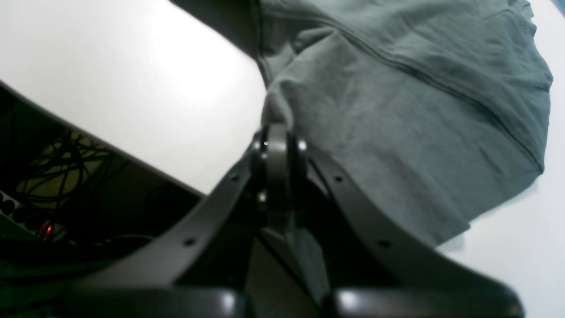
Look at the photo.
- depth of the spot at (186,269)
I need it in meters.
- That's 0.051 m.
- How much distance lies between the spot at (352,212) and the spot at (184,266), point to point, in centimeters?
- They're about 4.4 cm apart.
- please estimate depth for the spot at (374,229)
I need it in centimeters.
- The camera is 6.1 cm from the spot at (374,229).
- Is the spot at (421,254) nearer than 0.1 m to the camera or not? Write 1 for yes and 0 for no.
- 1
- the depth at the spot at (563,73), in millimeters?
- Estimated at 249 mm.
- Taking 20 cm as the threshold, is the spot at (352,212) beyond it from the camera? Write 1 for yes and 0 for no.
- 0
